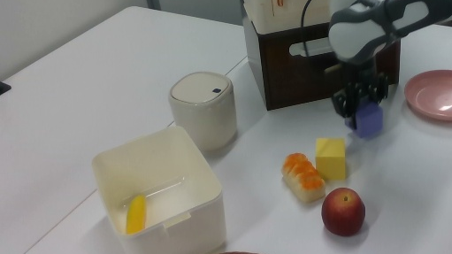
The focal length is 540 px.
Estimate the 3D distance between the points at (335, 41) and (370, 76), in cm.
19.7
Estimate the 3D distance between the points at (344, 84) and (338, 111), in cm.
6.6
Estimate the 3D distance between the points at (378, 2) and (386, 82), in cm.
26.8
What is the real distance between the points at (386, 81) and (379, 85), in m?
0.023
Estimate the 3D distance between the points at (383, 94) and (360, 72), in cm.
11.5
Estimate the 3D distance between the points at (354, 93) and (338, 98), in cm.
4.0
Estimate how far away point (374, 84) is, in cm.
115.0
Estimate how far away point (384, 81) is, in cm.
116.1
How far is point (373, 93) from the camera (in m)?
1.150
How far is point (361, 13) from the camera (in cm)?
89.5
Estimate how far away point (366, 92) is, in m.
1.147
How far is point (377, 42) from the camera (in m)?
0.887
